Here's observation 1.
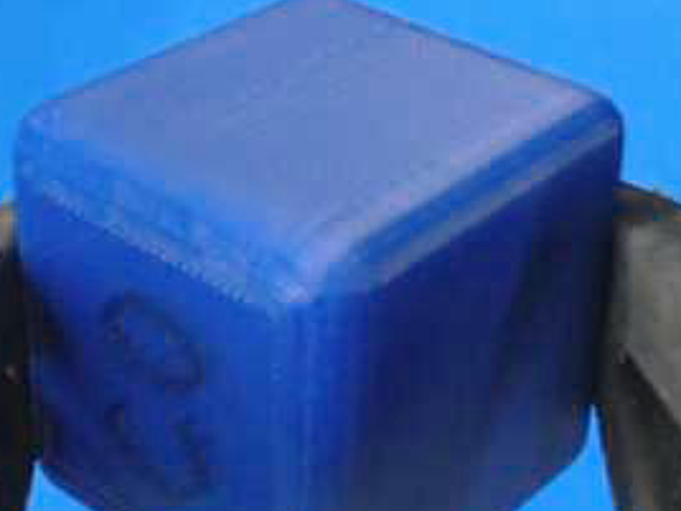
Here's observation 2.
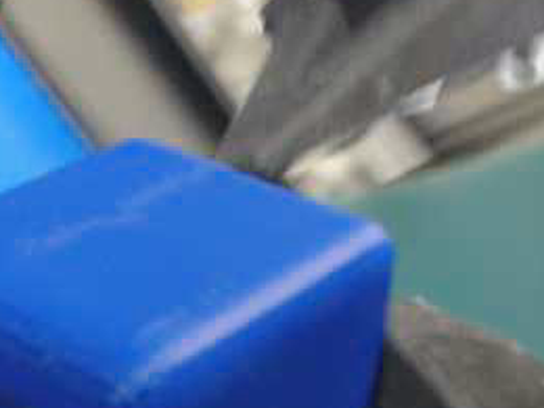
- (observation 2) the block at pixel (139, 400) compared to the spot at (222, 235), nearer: The block at pixel (139, 400).
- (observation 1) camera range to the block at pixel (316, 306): 12 cm.
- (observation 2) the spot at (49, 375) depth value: 12 cm.
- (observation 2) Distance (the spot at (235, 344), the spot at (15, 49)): 59 cm.
